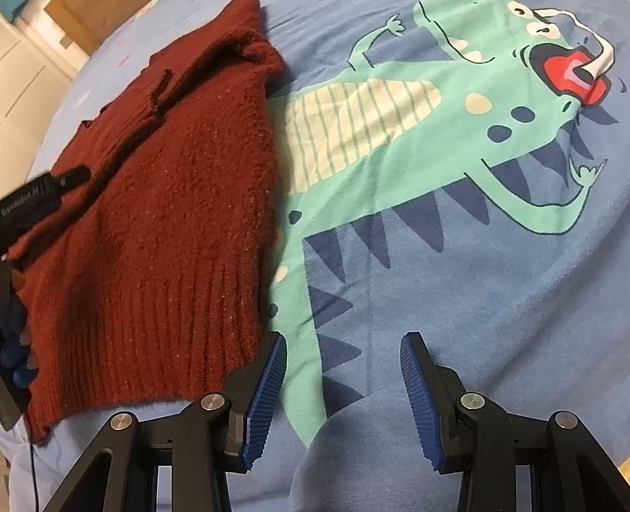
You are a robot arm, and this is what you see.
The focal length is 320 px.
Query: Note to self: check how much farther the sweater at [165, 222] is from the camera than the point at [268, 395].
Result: 0.104m
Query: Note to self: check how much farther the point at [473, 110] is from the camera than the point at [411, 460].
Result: 0.035m
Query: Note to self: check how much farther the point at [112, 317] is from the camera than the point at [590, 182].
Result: 0.091m
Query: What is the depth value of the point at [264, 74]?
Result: 0.189m
